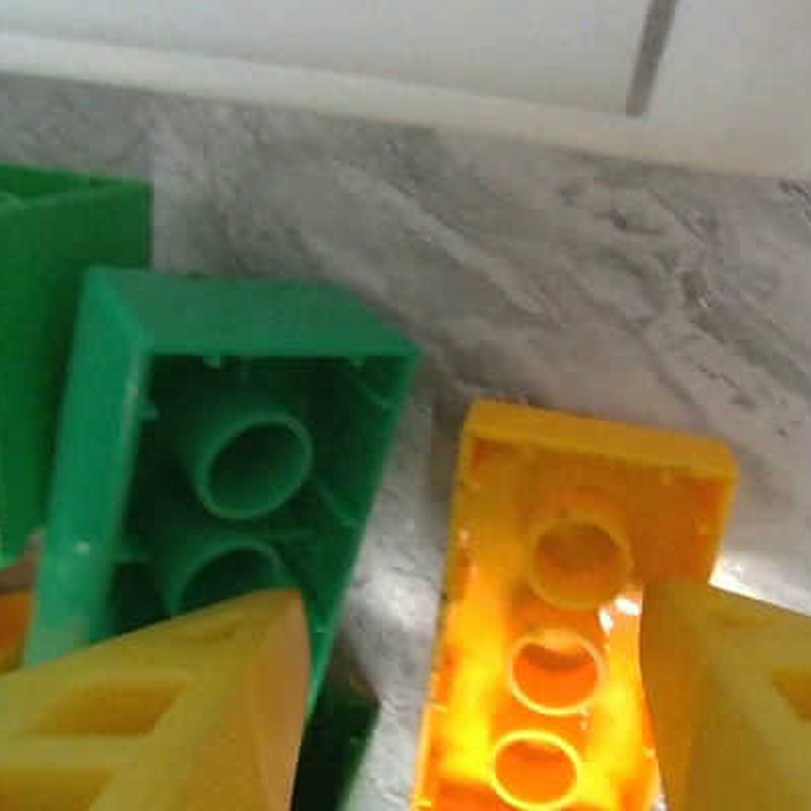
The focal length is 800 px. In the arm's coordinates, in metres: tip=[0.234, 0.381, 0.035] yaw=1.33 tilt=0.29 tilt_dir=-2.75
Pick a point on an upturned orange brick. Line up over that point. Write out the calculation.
Upturned orange brick: pixel (570, 618)
Spot straight below the gripper: (487, 583)
Error right in the picture ≈ 0.011 m
Error up in the picture ≈ -0.003 m
Picture right, in the arm's axes = (cos(yaw), sin(yaw)) = (cos(1.33), sin(1.33)) = (0.238, 0.971)
Picture up, in the arm's axes = (-sin(yaw), cos(yaw)) = (-0.971, 0.238)
Move = error right × picture right + error up × picture up = 0.011 × (0.238, 0.971) + (-0.003) × (-0.971, 0.238) = (0.006, 0.010) m
Goal = tip + move = (0.234, 0.381) + (0.006, 0.010) = (0.240, 0.391) m
Distance to move = √(0.006² + 0.010²) = 0.012 m
Lined up already (within 0.02 m)? 0.012 < 0.02, so yes
